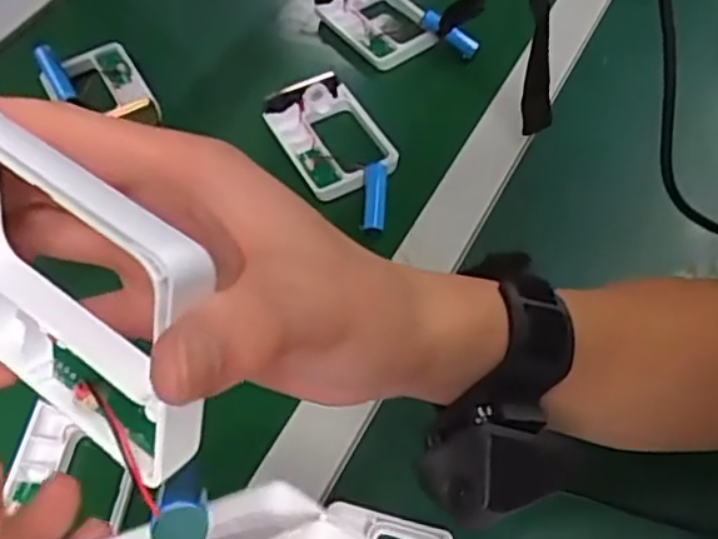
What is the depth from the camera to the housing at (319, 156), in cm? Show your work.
Opposite edges: (293, 84), (362, 188)
Physical size across the line of sight ≈ 9.1 cm
Size in pixels = √((362 - 293)² + (188 - 84)²) = 125 px
Focal length ≈ 740 px
Depth = focal length · physical size / size in pixels = 740 · 9.1 / 125 = 53.9 cm
